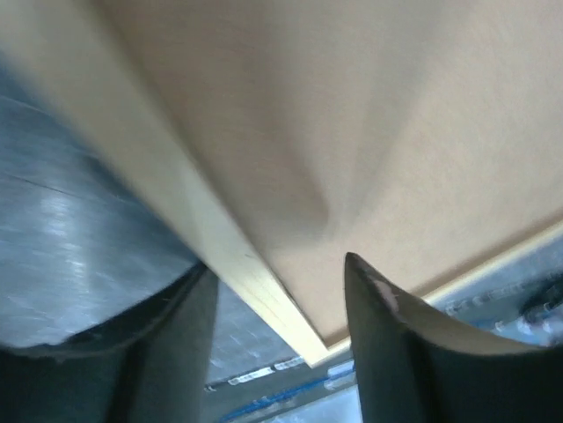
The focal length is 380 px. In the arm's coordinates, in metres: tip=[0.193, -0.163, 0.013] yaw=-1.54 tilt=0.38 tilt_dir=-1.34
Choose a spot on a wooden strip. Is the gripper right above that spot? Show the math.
Wooden strip: at (47, 34)
Spot straight below the gripper: (273, 245)
Offset right in the image: about -0.045 m
Offset up in the image: about 0.092 m
Image right, in the arm's axes = (cos(yaw), sin(yaw)) = (cos(-1.54), sin(-1.54)) = (0.031, -1.000)
Image up, in the arm's axes = (-sin(yaw), cos(yaw)) = (1.000, 0.031)
Move = offset right * image right + offset up * image up = -0.045 * (0.031, -1.000) + 0.092 * (1.000, 0.031) = (0.091, 0.048) m
New position = tip + move = (0.193, -0.163) + (0.091, 0.048) = (0.284, -0.115) m
Length of the move = sqrt(0.091^2 + 0.048^2) = 0.103 m
Lined up (within 0.02 m)? 0.103 >= 0.02, so no
